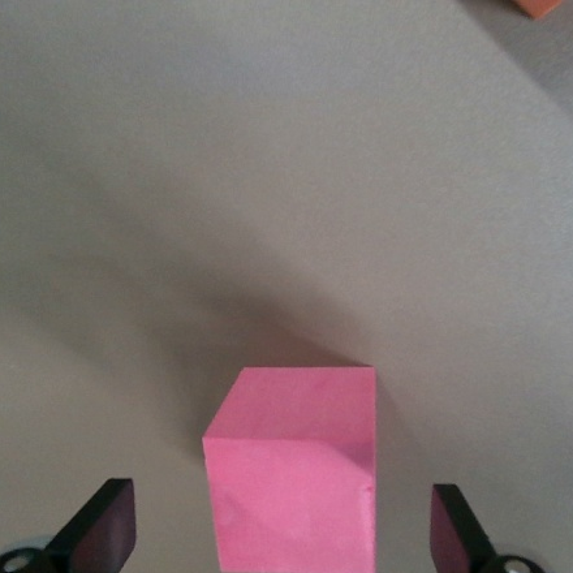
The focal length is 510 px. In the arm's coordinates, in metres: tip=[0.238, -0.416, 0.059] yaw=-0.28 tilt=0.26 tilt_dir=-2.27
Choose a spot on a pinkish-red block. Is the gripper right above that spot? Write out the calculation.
Pinkish-red block: pixel (292, 475)
Where the gripper would land: (286, 497)
Error right in the image ≈ 0.003 m
Error up in the image ≈ 0.009 m
Image right, in the arm's axes = (cos(yaw), sin(yaw)) = (cos(-0.28), sin(-0.28)) = (0.961, -0.276)
Image up, in the arm's axes = (-sin(yaw), cos(yaw)) = (0.276, 0.961)
Move = error right · image right + error up · image up = 0.003 · (0.961, -0.276) + 0.009 · (0.276, 0.961) = (0.005, 0.008) m
New position = tip + move = (0.238, -0.416) + (0.005, 0.008) = (0.243, -0.408) m
Distance to move = √(0.005² + 0.008²) = 0.009 m
Lined up (within 0.02 m)? 0.009 < 0.02, so yes
